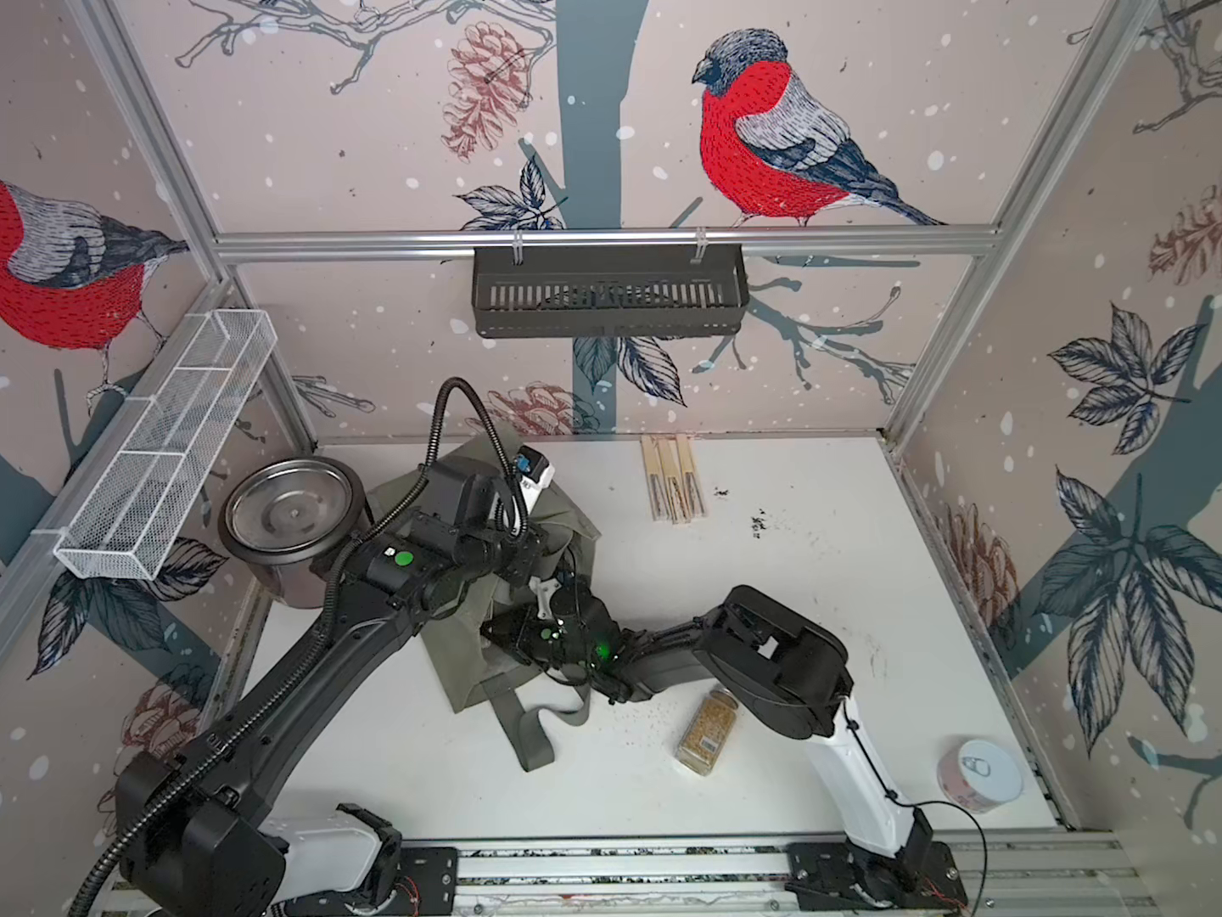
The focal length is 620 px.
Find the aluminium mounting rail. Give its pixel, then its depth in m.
(1011, 877), 0.763 m
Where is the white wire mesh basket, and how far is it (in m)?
(189, 408), 0.845 m
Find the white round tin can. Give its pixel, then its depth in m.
(973, 775), 0.774 m
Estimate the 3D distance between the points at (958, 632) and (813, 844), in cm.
42.3
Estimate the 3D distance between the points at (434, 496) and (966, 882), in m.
0.79
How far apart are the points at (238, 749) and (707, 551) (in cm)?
80.2
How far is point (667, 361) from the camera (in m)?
1.15
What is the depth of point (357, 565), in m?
0.53
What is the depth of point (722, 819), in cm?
80.9
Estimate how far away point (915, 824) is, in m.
0.65
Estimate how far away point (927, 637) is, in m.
0.96
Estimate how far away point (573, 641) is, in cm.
79.5
